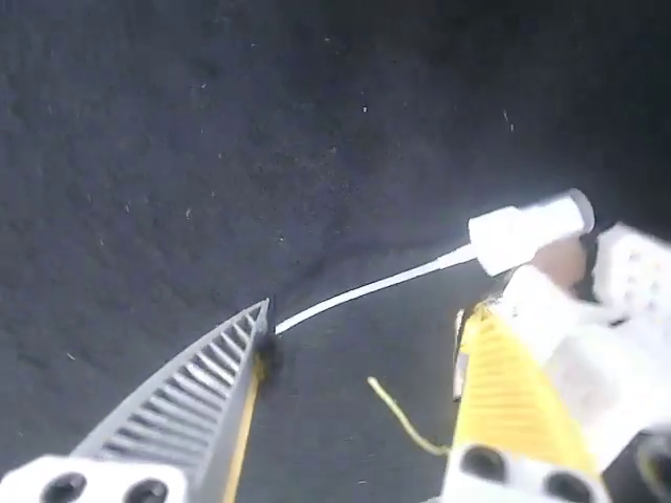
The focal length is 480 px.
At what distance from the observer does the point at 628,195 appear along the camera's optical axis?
18.6 centimetres

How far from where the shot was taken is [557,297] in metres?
0.20

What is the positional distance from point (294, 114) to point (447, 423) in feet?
0.55

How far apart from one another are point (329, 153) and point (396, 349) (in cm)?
9.8

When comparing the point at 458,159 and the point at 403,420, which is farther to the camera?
the point at 403,420

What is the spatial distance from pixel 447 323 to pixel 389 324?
26 mm

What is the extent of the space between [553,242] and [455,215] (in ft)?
0.13

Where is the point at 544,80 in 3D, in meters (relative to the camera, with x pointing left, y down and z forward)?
(-0.079, -0.059, 0.173)

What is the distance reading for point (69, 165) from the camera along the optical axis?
0.670 feet

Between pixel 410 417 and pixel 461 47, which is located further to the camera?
pixel 410 417

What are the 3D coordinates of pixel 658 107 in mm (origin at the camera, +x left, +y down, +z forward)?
(-121, -50, 173)

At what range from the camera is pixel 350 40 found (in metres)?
0.17

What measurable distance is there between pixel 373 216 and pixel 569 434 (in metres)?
0.12

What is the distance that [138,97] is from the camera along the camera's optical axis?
7.47 inches

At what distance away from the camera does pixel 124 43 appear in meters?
0.18

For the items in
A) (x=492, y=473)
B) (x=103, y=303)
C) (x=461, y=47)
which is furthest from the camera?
(x=103, y=303)

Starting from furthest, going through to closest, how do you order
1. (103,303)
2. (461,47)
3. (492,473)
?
1. (103,303)
2. (461,47)
3. (492,473)

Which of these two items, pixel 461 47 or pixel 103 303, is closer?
pixel 461 47

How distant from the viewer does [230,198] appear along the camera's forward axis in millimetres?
202

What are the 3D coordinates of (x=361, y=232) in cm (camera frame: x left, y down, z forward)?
(-1.5, -0.5, 20.2)

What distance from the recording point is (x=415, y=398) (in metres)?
0.23

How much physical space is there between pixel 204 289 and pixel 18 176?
9.4 centimetres

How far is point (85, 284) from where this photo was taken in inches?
8.96
